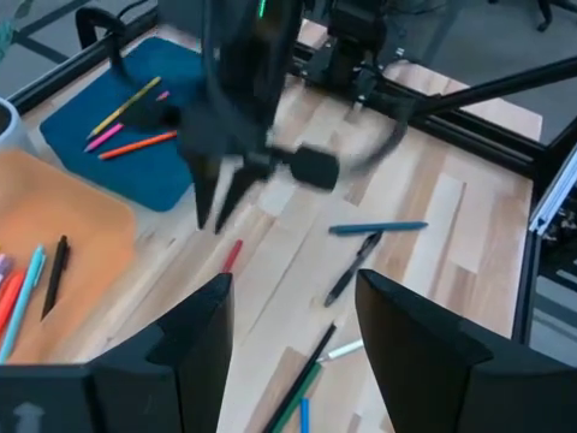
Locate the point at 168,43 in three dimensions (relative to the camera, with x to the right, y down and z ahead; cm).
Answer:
(-18.9, -27.1, 59.9)

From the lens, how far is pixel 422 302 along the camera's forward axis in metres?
0.084

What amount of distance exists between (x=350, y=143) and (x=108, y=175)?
0.369 meters

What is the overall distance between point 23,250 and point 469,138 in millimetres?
678

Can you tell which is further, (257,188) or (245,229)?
(257,188)

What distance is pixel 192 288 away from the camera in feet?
1.459

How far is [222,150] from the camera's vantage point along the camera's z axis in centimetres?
27.4

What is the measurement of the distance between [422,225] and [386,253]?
0.075 m

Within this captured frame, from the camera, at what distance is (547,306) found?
158.7 cm

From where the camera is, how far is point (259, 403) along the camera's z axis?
38.9 centimetres

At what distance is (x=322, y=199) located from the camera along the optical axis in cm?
55.9

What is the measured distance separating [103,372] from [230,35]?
0.766 ft

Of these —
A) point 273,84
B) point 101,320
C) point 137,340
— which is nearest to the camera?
point 137,340

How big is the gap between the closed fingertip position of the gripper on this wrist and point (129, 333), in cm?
35.4

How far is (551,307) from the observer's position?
1587 millimetres

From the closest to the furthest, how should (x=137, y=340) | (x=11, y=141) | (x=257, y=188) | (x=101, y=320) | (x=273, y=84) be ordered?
(x=137, y=340) < (x=273, y=84) < (x=101, y=320) < (x=11, y=141) < (x=257, y=188)

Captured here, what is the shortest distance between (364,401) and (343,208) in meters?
0.250

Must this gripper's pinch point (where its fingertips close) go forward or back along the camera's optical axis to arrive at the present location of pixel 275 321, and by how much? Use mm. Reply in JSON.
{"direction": "forward", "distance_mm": 332}

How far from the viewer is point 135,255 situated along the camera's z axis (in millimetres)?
454

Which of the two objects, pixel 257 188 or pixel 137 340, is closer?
pixel 137 340

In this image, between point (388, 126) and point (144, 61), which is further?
point (388, 126)

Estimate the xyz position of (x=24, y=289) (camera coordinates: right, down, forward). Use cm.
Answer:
(-28.3, 7.8, 39.3)

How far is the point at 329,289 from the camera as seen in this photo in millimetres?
478

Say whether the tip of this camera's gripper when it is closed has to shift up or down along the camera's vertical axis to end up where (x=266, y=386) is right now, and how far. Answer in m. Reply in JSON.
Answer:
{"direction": "down", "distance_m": 0.156}

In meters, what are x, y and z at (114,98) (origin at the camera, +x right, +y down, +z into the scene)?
(-0.267, -0.182, 0.578)

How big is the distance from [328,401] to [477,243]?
1.031ft

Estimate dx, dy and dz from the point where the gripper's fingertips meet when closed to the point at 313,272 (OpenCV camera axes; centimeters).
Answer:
(2.8, 4.9, 37.7)
